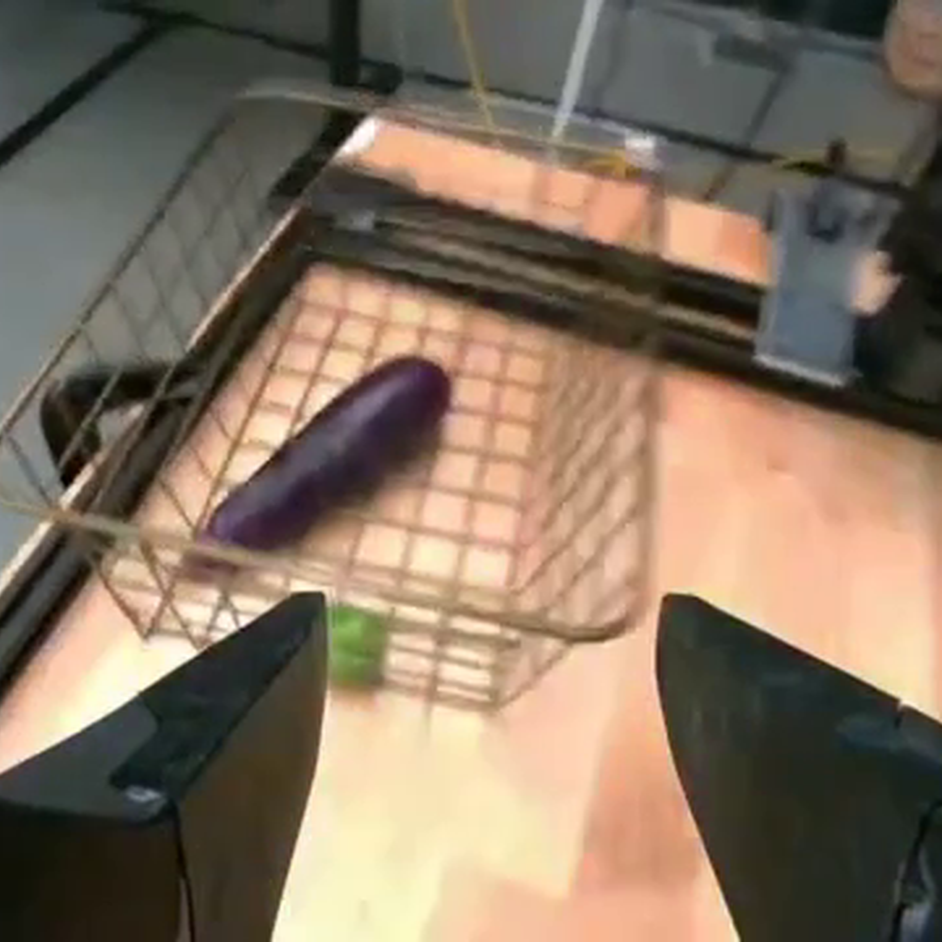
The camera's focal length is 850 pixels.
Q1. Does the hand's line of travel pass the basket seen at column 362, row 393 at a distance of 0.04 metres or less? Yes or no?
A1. no

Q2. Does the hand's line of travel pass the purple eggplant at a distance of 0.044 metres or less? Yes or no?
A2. no

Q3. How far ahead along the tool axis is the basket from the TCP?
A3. 0.309 metres

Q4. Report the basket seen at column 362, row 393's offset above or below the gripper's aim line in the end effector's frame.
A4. down: 0.047 metres

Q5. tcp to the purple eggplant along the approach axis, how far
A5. 0.286 metres

